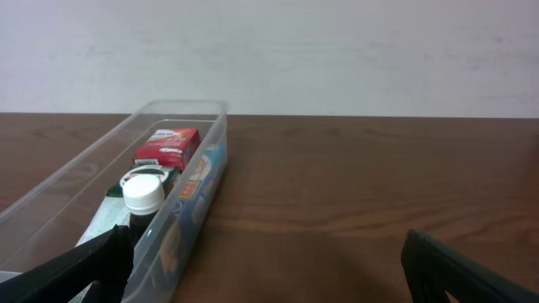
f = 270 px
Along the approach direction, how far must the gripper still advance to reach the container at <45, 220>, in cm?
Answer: 12.8cm
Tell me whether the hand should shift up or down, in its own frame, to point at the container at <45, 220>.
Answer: down
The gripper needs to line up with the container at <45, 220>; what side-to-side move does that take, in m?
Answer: 0.206m to the left
